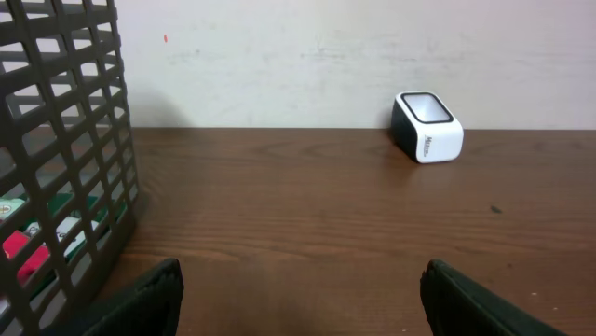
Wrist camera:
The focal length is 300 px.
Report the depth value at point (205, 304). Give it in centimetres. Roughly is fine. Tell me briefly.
The distance from the camera to point (205, 304) is 27 cm.
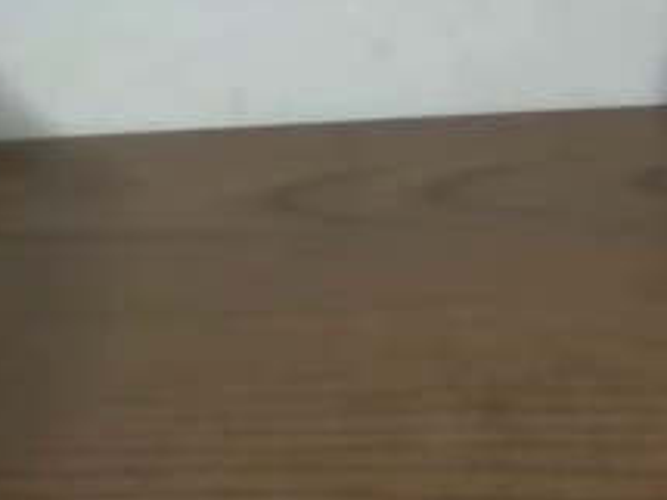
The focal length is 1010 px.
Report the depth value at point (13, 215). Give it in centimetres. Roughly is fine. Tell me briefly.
The distance from the camera to point (13, 215) is 55 cm.
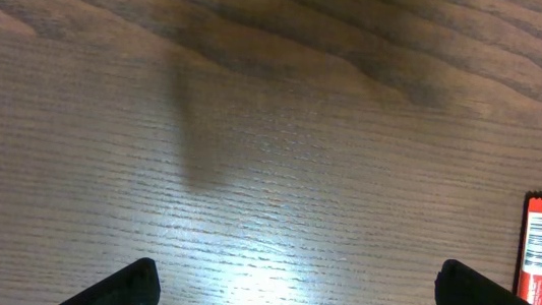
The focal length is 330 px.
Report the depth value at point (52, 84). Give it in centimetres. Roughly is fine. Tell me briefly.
The distance from the camera to point (52, 84) is 15 cm.
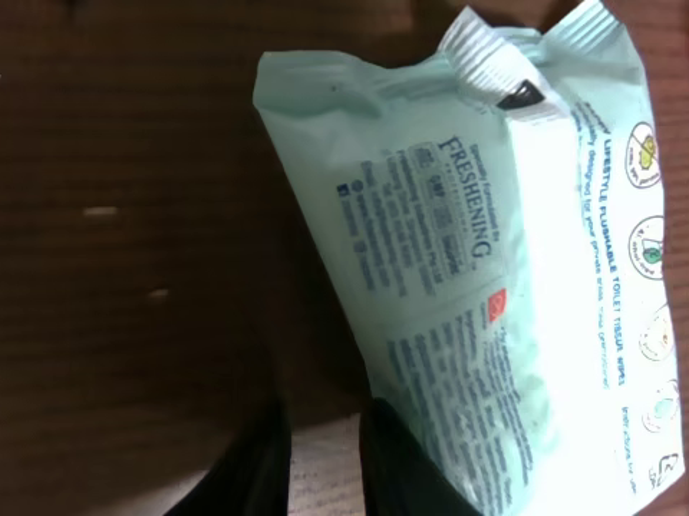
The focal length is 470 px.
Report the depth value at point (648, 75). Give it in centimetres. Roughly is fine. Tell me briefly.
The distance from the camera to point (648, 75) is 12 cm.
